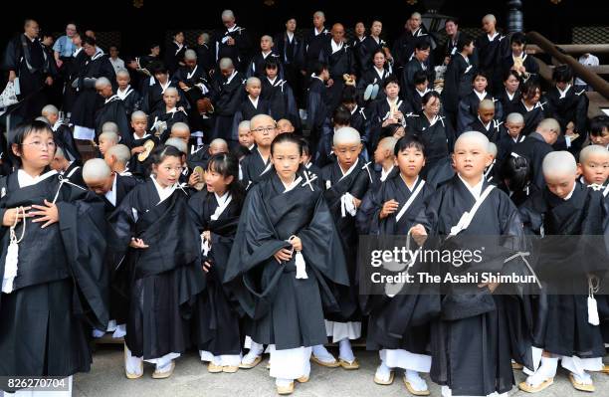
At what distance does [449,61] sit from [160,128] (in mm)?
5010

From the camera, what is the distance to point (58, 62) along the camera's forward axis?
11211 mm

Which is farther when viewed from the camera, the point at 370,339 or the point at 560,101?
the point at 560,101

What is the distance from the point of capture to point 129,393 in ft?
14.4

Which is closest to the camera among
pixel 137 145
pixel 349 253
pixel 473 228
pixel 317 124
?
pixel 473 228

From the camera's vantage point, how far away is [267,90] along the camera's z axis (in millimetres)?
8945

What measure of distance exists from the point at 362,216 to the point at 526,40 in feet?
25.8

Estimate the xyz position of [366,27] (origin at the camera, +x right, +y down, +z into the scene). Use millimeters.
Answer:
(1374, -3781, 12977)

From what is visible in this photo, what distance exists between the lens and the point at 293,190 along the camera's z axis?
4418mm

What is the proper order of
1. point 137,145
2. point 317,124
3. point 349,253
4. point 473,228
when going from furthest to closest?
1. point 317,124
2. point 137,145
3. point 349,253
4. point 473,228

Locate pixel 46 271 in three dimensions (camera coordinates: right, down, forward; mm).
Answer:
(-1683, 473, 3828)

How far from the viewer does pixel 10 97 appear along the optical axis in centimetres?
953

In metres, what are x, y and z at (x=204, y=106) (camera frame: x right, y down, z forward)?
(-1.61, -1.48, 9.48)

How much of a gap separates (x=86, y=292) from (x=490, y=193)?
2.82 m

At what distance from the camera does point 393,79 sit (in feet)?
27.9

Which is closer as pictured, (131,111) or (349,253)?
(349,253)

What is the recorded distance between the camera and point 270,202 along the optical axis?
4406 millimetres

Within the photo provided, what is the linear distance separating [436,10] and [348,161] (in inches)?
210

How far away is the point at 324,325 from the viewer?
14.3 ft

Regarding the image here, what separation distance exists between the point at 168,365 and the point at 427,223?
230cm

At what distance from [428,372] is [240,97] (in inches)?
233

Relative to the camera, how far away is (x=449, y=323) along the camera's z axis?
13.1ft

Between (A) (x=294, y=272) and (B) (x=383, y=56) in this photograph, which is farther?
(B) (x=383, y=56)
